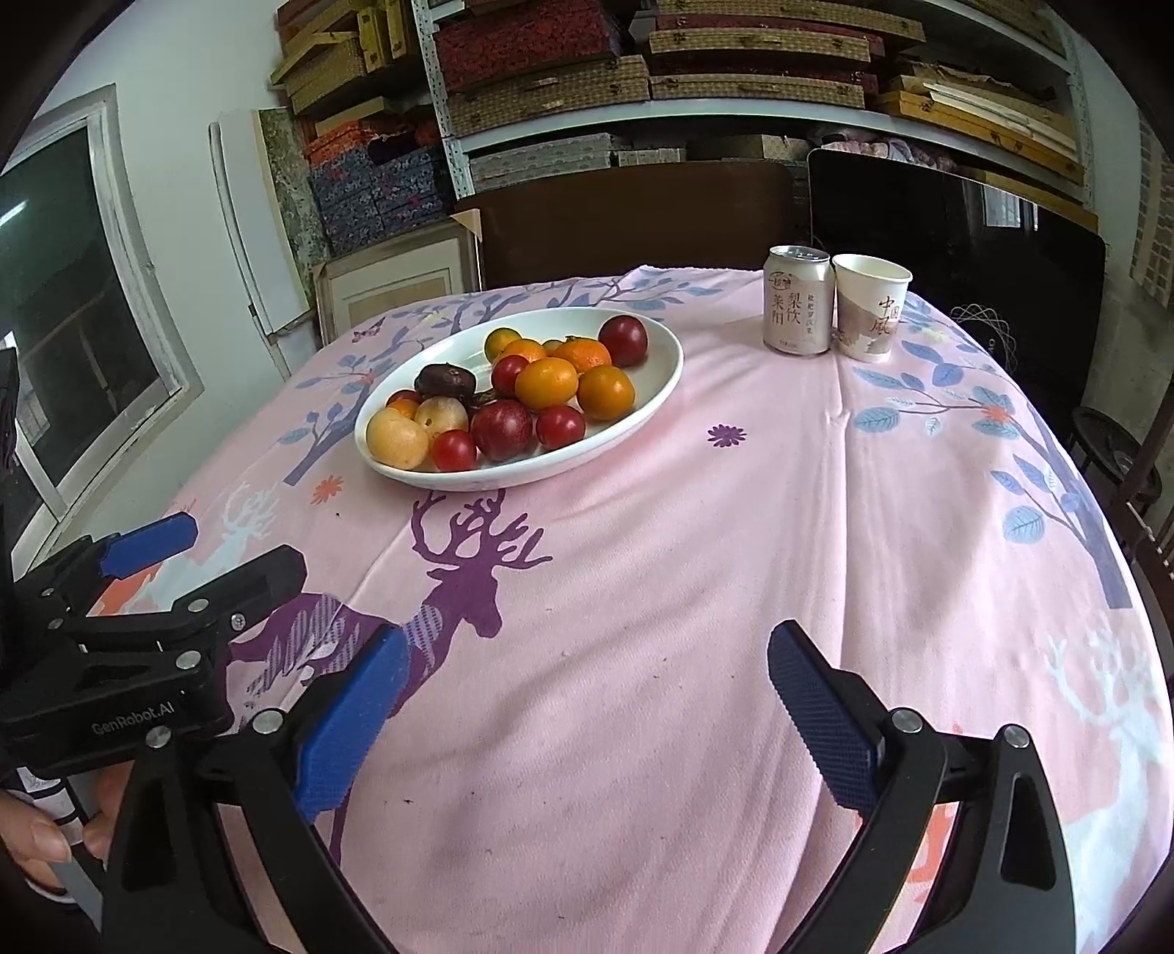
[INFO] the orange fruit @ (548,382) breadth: 4 centimetres
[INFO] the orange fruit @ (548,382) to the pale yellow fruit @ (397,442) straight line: 10 centimetres
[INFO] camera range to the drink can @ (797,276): 30 centimetres
